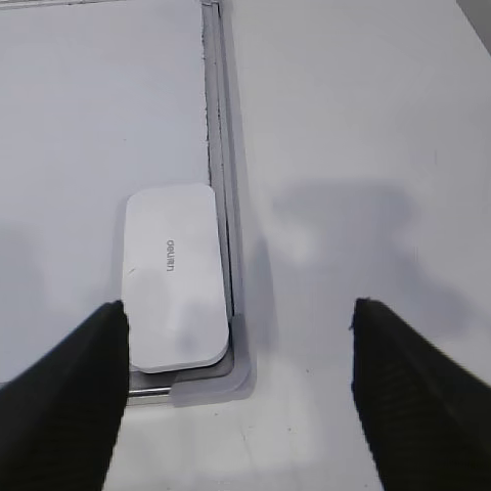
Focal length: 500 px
Does the hand's line of travel pass the smooth white oblong plastic eraser at (174, 277) at a distance of 40 millimeters or less? Reply YES or NO.
NO

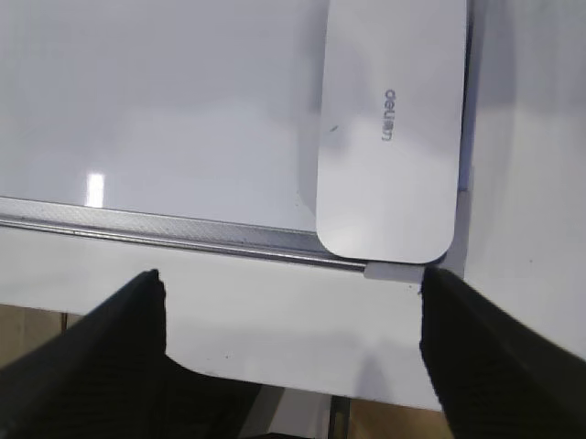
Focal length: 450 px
Does the hand's line of travel pass the eraser at a distance of 30 millimeters or less? Reply YES or NO.
NO

